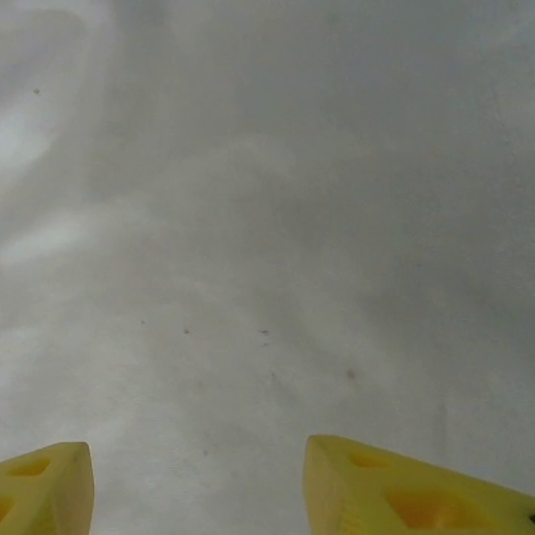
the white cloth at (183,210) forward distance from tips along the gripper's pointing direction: 65 millimeters
